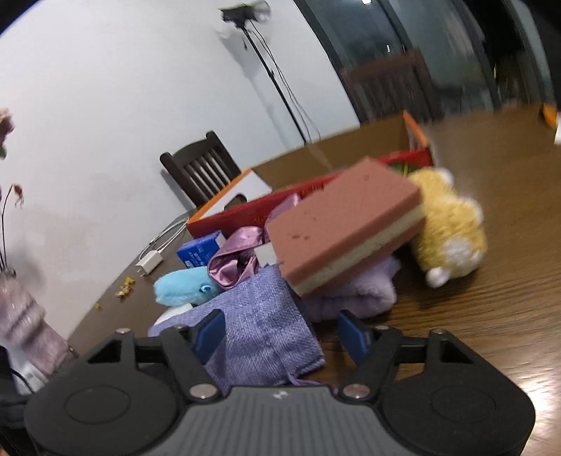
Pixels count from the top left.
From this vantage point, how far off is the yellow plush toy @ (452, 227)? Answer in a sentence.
It's roughly 133 mm from the lens.

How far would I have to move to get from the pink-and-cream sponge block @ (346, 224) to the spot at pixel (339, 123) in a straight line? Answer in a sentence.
I'd say 1843 mm.

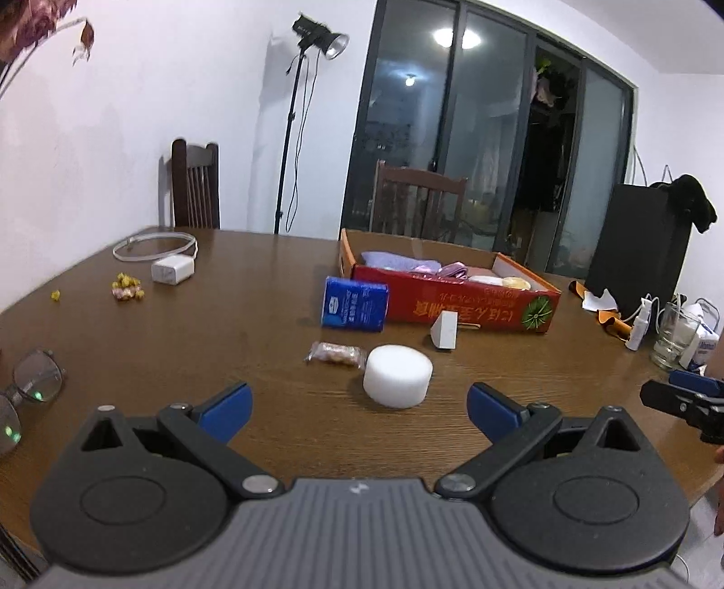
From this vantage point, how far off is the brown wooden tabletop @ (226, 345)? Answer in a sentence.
It's roughly 329 mm from the lens.

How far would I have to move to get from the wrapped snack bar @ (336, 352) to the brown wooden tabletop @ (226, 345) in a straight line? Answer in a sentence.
I'd say 114 mm.

